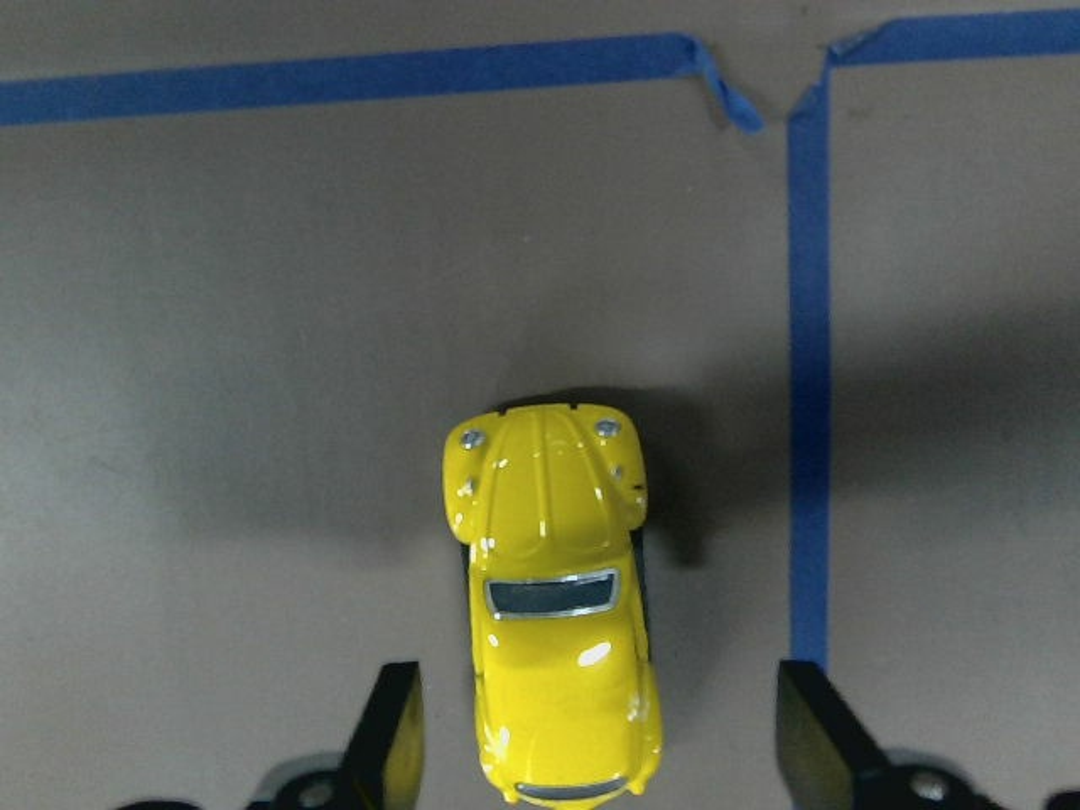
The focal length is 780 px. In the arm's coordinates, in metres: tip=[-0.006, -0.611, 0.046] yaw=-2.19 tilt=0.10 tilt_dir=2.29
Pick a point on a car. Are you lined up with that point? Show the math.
Car: at (545, 496)
Where the gripper would land: (600, 647)
Error right in the picture ≈ -0.012 m
Error up in the picture ≈ 0.033 m
Picture right, in the arm's axes = (cos(yaw), sin(yaw)) = (cos(-2.19), sin(-2.19)) = (-0.580, -0.814)
Picture up, in the arm's axes = (-sin(yaw), cos(yaw)) = (0.814, -0.580)
Move = error right × picture right + error up × picture up = -0.012 × (-0.580, -0.814) + 0.033 × (0.814, -0.580) = (0.034, -0.009) m
Target = tip + move = (-0.006, -0.611) + (0.034, -0.009) = (0.028, -0.620) m
Distance to move = √(0.034² + (-0.009)²) = 0.035 m
Lined up (within 0.02 m)? 0.035 ≥ 0.02, so no
